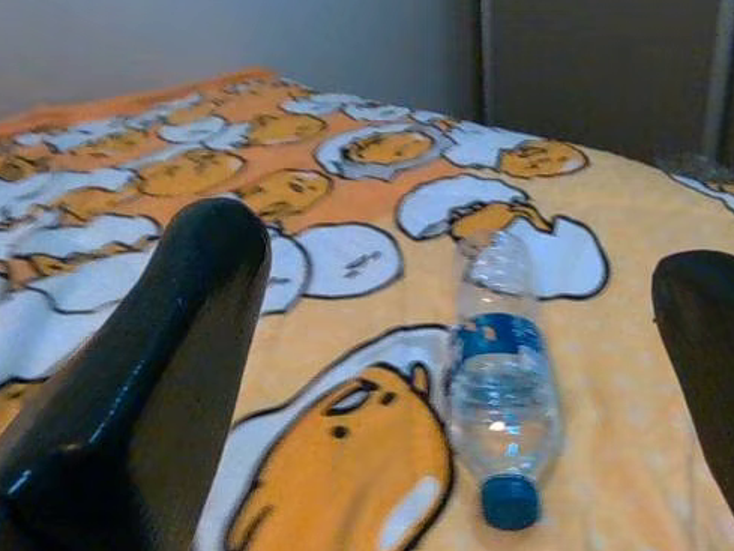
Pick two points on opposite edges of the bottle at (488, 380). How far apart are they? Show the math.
Actual size ≈ 6.0 cm
Edges: (449, 380), (554, 380)
Size in the image = 554 − 449 = 105 px
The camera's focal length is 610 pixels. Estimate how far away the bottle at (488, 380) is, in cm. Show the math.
Distance from the camera = focal length × actual size ÷ size in the image = 610 × 6.0 ÷ 105 = 34.9 cm
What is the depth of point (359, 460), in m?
0.335
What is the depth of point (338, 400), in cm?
37.8
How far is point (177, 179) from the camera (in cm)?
78.3
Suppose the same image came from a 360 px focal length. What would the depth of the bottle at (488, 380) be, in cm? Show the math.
Distance from the camera = focal length × actual size ÷ size in the image = 360 × 6.0 ÷ 105 = 20.6 cm
